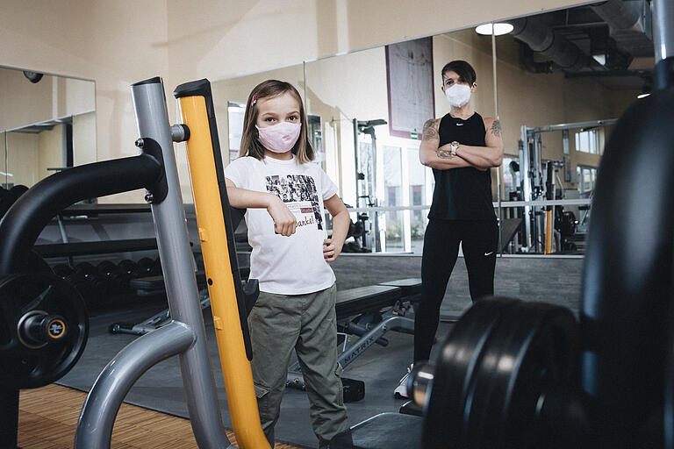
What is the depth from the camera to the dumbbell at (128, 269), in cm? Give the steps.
Edge pixels: (118, 269), (139, 269)
True size across the view ≈ 17.0 cm
Size in the image = 139 - 118 = 21 px
Focal length ≈ 570 px
Depth = focal length · true size / size in the image = 570 · 17.0 / 21 = 461.4 cm
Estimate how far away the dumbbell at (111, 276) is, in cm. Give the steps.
Edge pixels: (95, 276), (130, 277)
True size across the view ≈ 26.4 cm
Size in the image = √((130 - 95)² + (277 - 276)²) = 35 px
Depth = focal length · true size / size in the image = 570 · 26.4 / 35 = 429.9 cm
